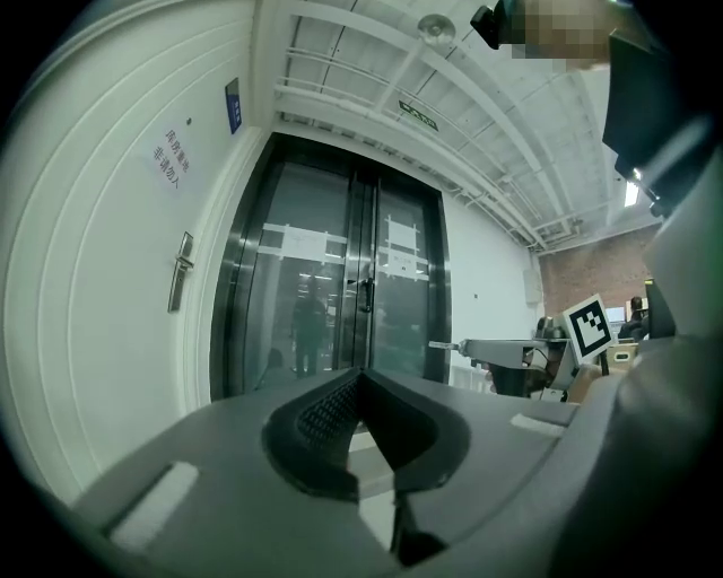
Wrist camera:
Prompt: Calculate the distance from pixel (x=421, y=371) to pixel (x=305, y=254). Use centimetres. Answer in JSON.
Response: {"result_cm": 136.3}

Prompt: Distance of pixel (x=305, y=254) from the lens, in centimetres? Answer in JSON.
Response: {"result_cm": 114.8}

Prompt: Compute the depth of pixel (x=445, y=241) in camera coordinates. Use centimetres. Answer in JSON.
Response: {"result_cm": 150.9}

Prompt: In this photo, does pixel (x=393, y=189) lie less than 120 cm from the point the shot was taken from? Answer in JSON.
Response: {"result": false}

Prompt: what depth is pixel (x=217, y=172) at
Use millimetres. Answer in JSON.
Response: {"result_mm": 576}

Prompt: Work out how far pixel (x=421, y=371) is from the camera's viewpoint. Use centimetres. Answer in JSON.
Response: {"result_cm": 136.1}

